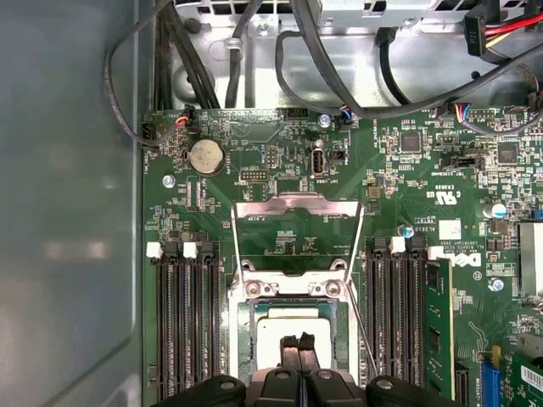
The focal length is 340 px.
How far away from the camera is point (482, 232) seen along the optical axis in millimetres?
199

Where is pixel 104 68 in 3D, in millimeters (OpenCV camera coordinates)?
(-81, -69, 163)

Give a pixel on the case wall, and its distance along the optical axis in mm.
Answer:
(68, 212), 136 mm

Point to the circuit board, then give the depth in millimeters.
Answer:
(406,194), 201 millimeters

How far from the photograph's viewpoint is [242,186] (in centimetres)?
20.3

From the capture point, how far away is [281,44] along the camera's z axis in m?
0.169

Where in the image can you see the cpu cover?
(297, 207)

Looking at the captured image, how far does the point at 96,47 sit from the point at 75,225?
8.5cm

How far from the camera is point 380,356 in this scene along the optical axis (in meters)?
0.196

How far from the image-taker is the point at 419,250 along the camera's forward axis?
0.616 ft

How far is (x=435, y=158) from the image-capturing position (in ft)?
0.659

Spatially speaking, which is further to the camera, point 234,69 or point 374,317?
point 234,69

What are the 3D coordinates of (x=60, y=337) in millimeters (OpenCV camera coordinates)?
(-82, 51, 130)

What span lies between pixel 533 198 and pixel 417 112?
0.086m

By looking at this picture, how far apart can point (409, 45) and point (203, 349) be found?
0.761ft

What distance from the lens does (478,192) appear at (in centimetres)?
20.0

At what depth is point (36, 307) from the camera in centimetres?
11.7

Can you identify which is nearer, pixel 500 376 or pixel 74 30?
pixel 74 30

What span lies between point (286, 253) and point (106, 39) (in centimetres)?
14.8

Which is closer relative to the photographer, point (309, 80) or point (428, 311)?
point (428, 311)
